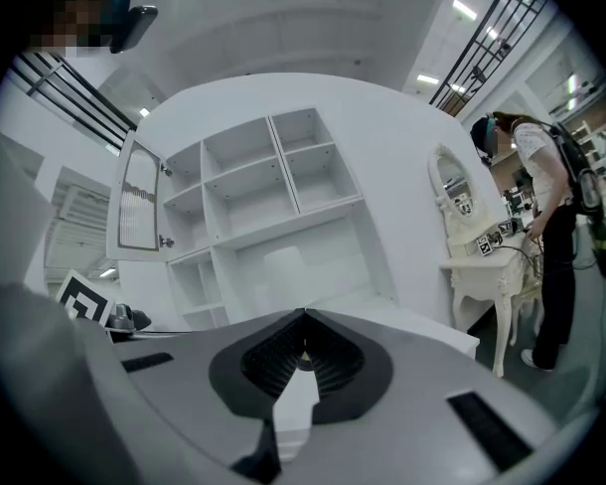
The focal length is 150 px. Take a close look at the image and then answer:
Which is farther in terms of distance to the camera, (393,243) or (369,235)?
(393,243)

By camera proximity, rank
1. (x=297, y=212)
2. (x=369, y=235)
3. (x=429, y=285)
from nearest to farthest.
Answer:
(x=297, y=212)
(x=369, y=235)
(x=429, y=285)

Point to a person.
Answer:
[547,219]

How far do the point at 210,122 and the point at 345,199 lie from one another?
4.595 ft

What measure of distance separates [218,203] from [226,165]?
1.189 ft

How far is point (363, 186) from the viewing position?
866 mm

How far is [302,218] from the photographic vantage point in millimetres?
639

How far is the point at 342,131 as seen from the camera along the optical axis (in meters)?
0.919

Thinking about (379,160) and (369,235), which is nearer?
(369,235)

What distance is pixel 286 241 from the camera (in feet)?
2.809

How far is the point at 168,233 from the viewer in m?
0.642

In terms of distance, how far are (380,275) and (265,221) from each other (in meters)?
0.692

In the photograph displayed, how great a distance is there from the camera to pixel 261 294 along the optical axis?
82.5 cm

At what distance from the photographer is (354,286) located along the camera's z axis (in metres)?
0.809

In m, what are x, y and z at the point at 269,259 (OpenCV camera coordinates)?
(-0.099, 0.052, 0.437)

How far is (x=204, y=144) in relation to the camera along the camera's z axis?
0.696m

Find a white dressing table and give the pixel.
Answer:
[482,267]

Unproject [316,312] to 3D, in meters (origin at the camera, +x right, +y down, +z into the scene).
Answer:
(0.009, 0.049, 0.099)

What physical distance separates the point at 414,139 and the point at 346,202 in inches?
40.90
